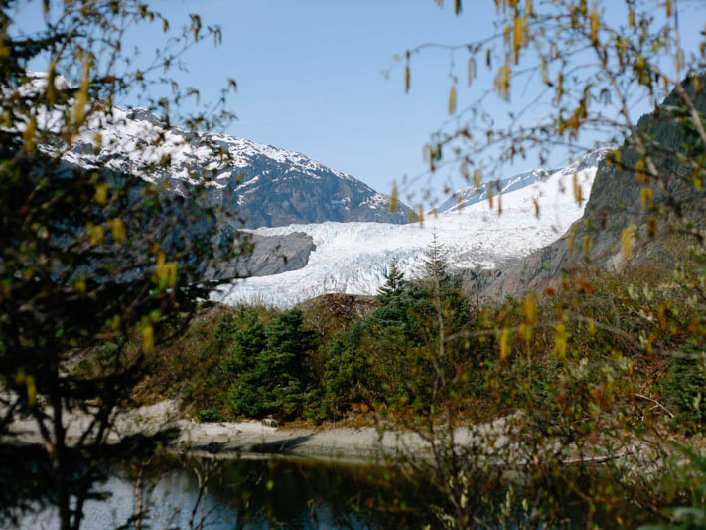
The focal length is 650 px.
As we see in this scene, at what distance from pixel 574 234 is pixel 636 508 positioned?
6444 millimetres

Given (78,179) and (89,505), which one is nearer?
(78,179)

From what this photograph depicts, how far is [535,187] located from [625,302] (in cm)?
1567

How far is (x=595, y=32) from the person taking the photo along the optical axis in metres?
3.49

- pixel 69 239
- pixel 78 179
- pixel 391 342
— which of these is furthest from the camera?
pixel 391 342

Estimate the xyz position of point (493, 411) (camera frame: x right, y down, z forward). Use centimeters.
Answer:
(183, 191, 849)

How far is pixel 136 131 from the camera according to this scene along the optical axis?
582cm

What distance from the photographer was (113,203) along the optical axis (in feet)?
16.1

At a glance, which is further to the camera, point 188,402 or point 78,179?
point 188,402

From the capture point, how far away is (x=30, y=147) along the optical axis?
3222mm

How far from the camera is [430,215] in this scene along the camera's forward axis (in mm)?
4049

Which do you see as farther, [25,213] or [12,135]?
[12,135]

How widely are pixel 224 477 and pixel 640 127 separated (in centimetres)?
1643

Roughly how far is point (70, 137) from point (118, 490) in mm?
13684

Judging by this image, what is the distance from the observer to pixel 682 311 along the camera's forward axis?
650 inches

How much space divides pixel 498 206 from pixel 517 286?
136 feet

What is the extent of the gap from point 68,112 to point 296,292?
47.7m

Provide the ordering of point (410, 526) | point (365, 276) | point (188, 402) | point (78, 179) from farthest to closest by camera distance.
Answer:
point (365, 276) → point (410, 526) → point (188, 402) → point (78, 179)

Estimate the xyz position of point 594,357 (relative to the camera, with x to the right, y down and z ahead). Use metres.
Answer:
(5.39, 2.06, 14.52)

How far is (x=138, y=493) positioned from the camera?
6277 millimetres

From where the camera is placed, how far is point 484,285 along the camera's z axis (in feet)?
152

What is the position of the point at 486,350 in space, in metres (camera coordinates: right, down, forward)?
(4.10, 2.63, 20.03)

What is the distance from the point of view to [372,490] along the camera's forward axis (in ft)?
47.2
